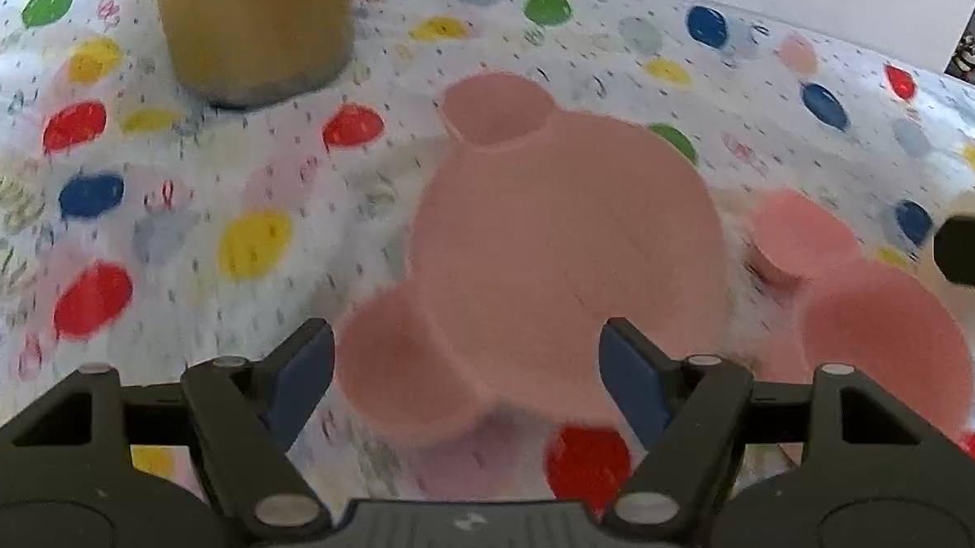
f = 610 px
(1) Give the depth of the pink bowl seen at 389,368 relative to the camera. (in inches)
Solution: Looks like 10 inches.
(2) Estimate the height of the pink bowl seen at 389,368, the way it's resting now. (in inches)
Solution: It's 1 inch tall.
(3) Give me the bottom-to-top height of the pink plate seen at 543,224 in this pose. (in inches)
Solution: It's 1 inch tall.
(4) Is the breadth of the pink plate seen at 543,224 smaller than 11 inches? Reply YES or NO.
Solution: YES
